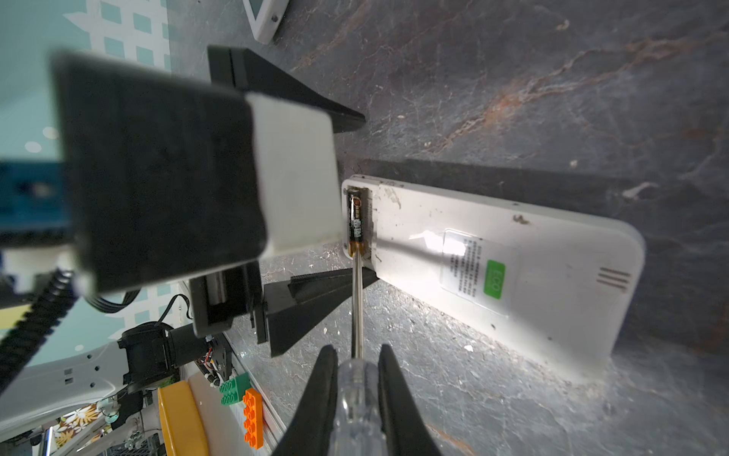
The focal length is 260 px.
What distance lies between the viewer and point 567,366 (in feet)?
0.299

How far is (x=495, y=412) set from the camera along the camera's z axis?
12.9 cm

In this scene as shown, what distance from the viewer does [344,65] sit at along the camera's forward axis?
0.180 metres

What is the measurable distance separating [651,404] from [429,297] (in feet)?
0.268

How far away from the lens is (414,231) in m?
0.131

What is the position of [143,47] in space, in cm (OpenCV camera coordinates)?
(-48.3, -35.8, 57.3)

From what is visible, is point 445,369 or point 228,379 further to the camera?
point 228,379

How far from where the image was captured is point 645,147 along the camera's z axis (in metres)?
0.085

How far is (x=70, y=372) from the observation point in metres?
0.327

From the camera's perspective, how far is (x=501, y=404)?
0.416 feet

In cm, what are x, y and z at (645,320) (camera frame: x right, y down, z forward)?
(10.1, 3.4, 8.9)

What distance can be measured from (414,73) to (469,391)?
0.166 meters

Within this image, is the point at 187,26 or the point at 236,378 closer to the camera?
the point at 236,378

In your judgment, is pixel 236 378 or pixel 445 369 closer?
pixel 445 369

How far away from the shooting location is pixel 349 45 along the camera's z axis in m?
0.175

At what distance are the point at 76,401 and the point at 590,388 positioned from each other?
544mm
